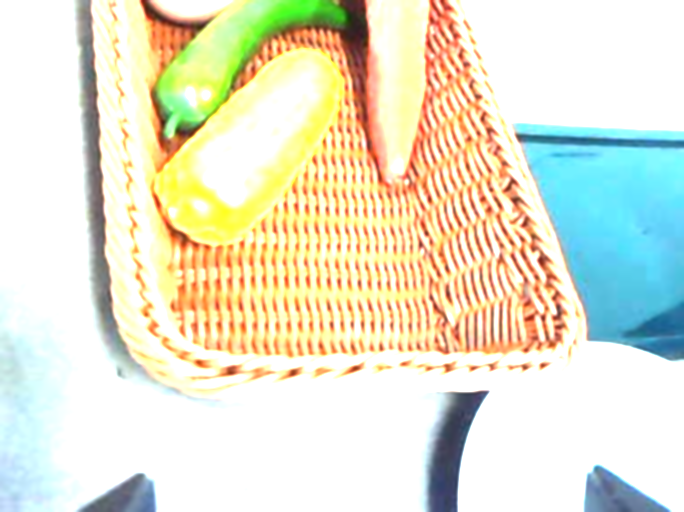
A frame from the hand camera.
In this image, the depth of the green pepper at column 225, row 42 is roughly 40.1 cm.
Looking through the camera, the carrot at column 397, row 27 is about 43.2 cm away.
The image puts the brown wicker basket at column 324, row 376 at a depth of 28.8 cm.
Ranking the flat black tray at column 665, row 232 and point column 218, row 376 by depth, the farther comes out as the flat black tray at column 665, row 232.
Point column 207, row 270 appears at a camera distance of 35.9 cm.
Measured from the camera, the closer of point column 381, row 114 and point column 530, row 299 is point column 530, row 299.
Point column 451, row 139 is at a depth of 42.3 cm.
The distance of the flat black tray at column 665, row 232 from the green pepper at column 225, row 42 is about 29.0 cm.
